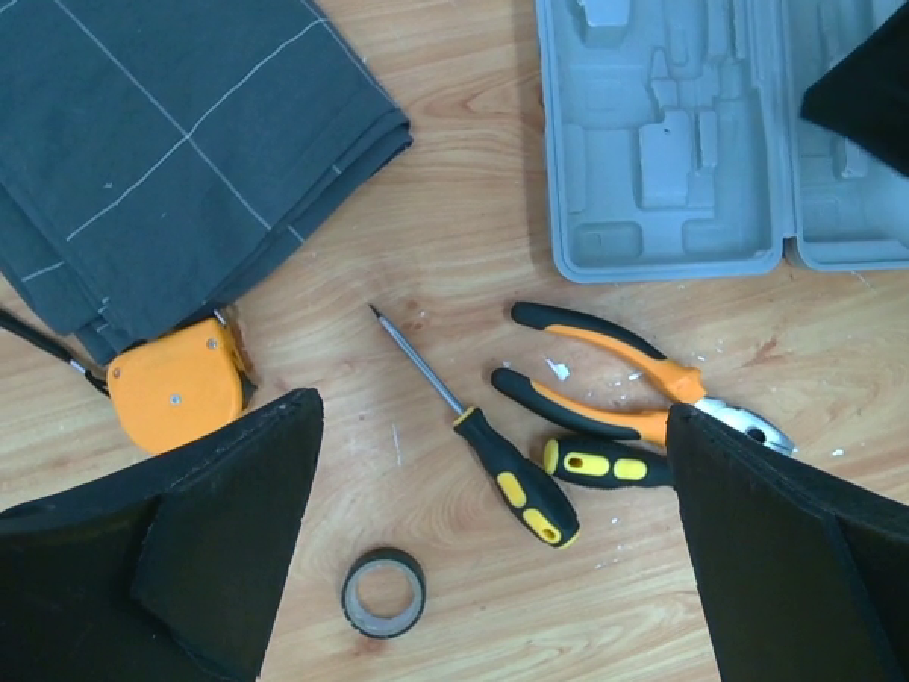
If a cloth is pulled across the picture starting from the left edge, which gets covered first: the pliers at pixel <682, 384> or the screwdriver at pixel <540, 505>? The screwdriver.
Camera's view: is leftward or rightward the way to push the pliers at pixel <682, 384> so it ends up touching the screwdriver at pixel <540, 505>? Leftward.
If this image were a map with north pointing down, which of the pliers at pixel <682, 384> or the screwdriver at pixel <540, 505> would lie further north? The screwdriver.
